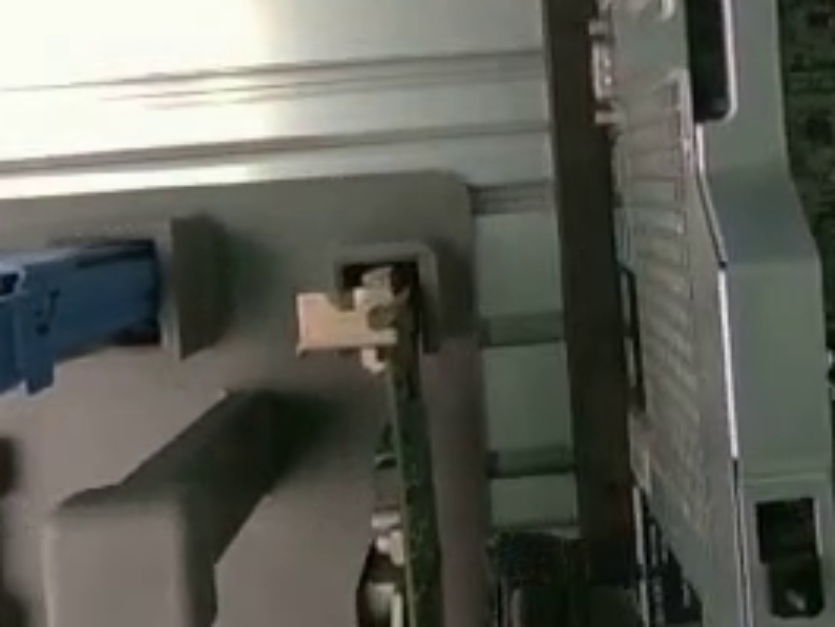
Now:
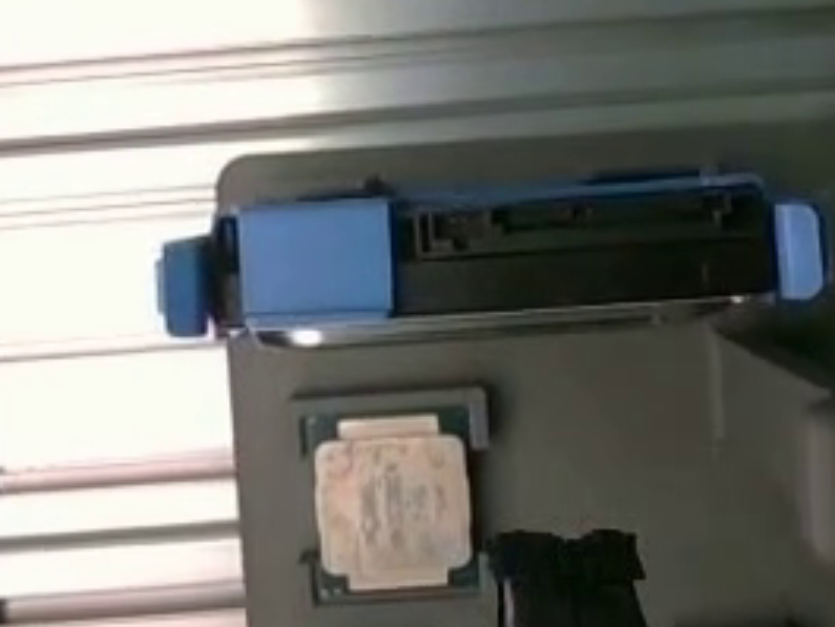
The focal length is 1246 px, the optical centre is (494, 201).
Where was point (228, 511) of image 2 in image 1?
out of view
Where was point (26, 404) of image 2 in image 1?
out of view
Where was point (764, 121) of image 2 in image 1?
[278, 180]
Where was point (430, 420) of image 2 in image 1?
out of view
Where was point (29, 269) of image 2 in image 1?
out of view
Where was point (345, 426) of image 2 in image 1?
out of view
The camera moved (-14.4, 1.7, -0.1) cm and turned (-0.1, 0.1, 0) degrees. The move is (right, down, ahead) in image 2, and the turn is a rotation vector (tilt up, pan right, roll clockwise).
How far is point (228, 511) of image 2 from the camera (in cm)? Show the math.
Match in image 1: out of view, so can't triangulate
Depth ≈ 37.1 cm
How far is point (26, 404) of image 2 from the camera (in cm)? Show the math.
Match in image 1: out of view, so can't triangulate
Depth ≈ 37.1 cm
